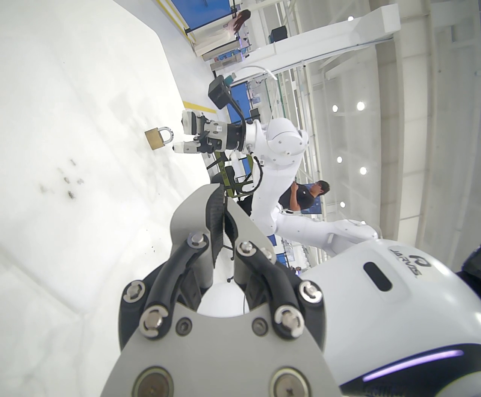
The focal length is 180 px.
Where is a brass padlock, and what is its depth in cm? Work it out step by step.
Pixel: (156, 141)
Edge pixels: (156, 128), (163, 146)
Size in the image = sqrt((163 - 156)^2 + (146 - 128)^2) = 19 px
Real size: about 4.2 cm
Distance = focal length * real size / size in the image = 180 * 4.2 / 19 = 39.8 cm
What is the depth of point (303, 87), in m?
4.721
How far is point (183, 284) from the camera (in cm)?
7.7
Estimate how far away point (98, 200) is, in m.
0.257
